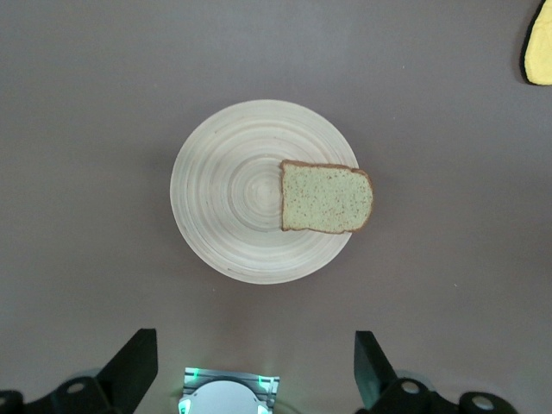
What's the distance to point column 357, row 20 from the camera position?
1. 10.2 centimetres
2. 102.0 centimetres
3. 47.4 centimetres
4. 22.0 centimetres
3
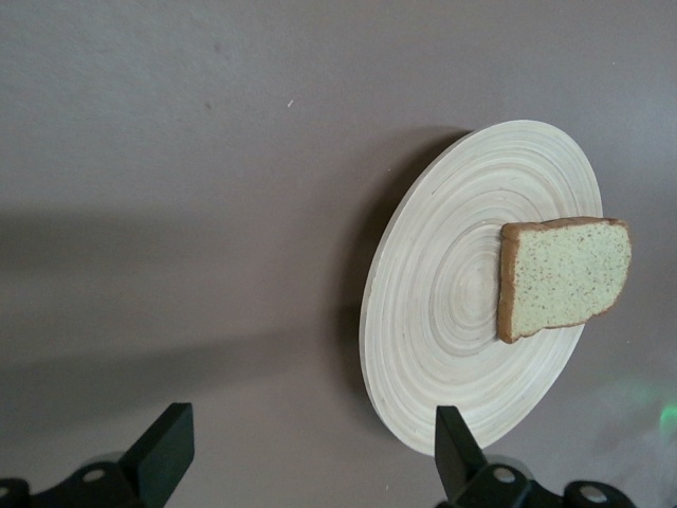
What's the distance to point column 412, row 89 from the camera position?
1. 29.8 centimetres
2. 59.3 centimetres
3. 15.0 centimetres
1
